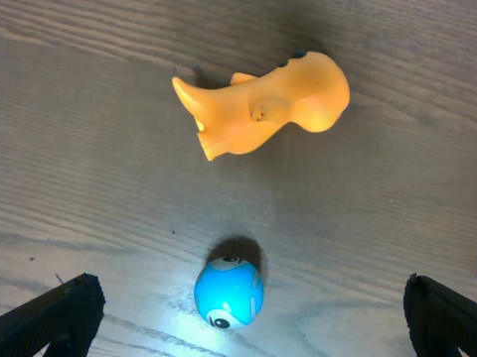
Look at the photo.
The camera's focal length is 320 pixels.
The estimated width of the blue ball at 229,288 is 6 centimetres.
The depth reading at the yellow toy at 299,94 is 26 centimetres.
